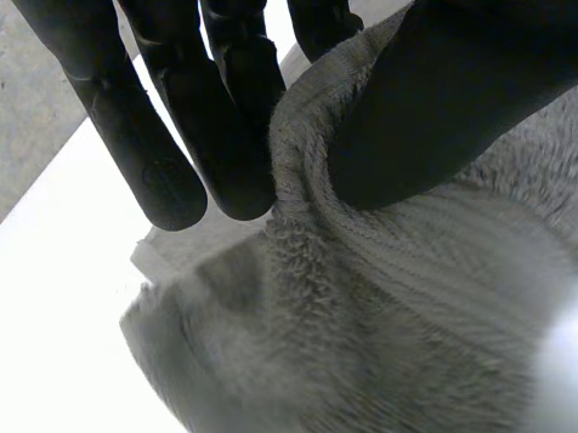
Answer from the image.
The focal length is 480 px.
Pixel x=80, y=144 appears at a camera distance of 61.9 centimetres.
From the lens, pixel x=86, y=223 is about 48.0 centimetres away.
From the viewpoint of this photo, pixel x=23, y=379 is 39.6 centimetres away.
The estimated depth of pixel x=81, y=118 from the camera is 66.6 centimetres.
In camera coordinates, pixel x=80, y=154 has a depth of 59.9 centimetres.
